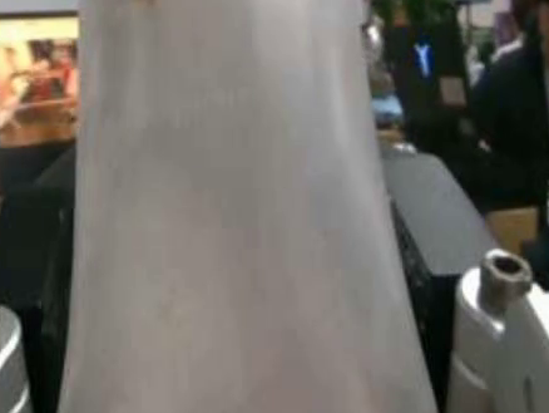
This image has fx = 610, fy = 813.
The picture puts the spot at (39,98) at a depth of 1.4 m.
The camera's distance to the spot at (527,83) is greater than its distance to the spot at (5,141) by 0.9 m.
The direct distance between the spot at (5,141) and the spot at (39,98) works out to 0.1 m.
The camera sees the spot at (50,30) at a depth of 1.4 m.
